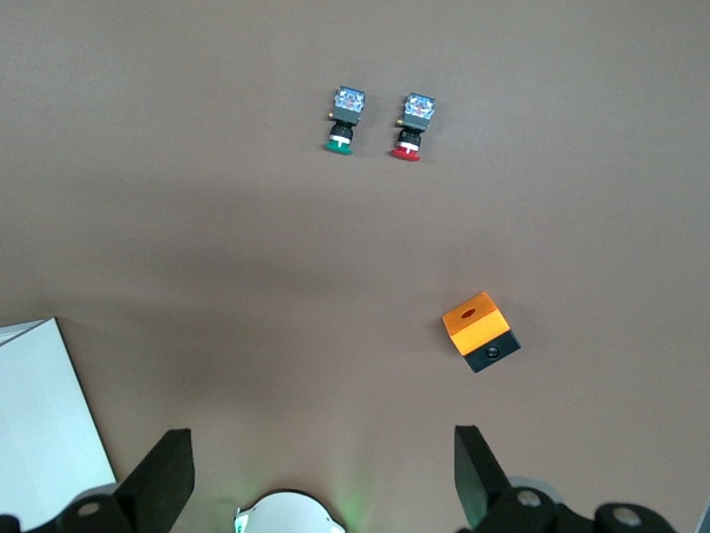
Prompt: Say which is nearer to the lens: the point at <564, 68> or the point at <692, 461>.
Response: It's the point at <564, 68>.

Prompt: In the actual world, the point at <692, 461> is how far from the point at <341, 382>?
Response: I'd say 57.6cm.

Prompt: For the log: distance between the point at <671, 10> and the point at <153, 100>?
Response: It comes to 65.9cm.

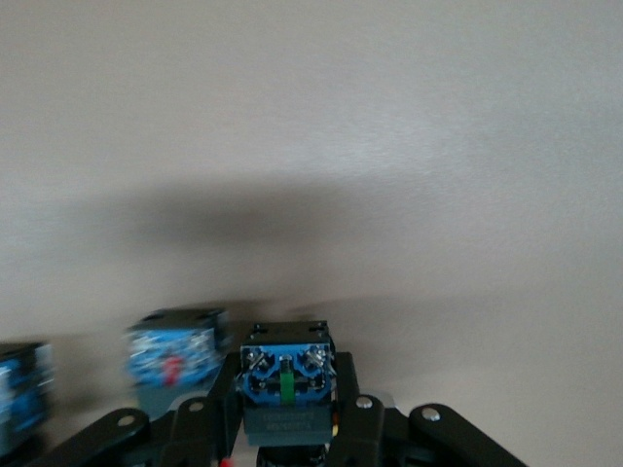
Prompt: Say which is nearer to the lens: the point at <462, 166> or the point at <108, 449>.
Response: It's the point at <108, 449>.

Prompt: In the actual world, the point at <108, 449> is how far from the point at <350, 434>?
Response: I'd say 6.3cm.

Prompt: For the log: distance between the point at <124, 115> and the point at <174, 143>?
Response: It comes to 2.5cm.

